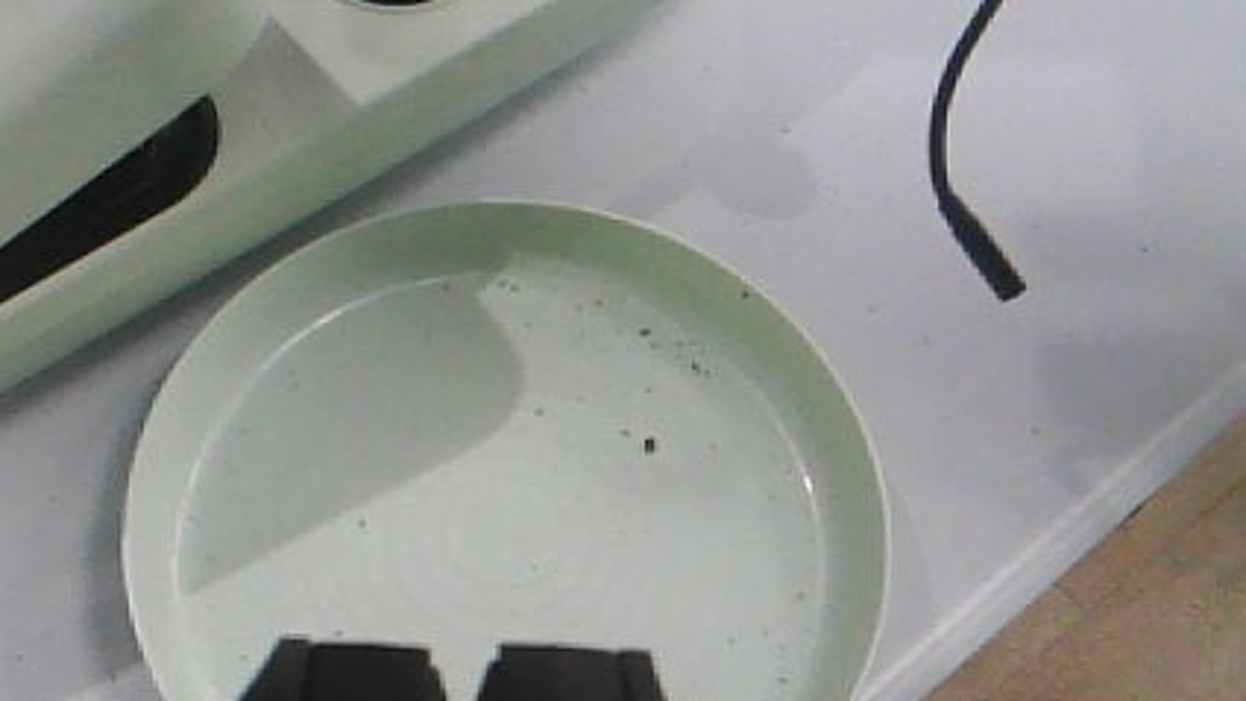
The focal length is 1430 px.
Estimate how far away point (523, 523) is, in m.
0.365
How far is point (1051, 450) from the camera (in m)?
0.383
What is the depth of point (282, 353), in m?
0.385
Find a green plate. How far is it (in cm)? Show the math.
Pixel: (479, 426)
Edge pixels: (144, 432), (884, 554)
Apparent size = sqrt((884 - 144)^2 + (554 - 432)^2) = 750 px
Actual size ≈ 18.4 cm
Depth = focal length * actual size / apparent size = 1430 * 18.4 / 750 = 35.1 cm
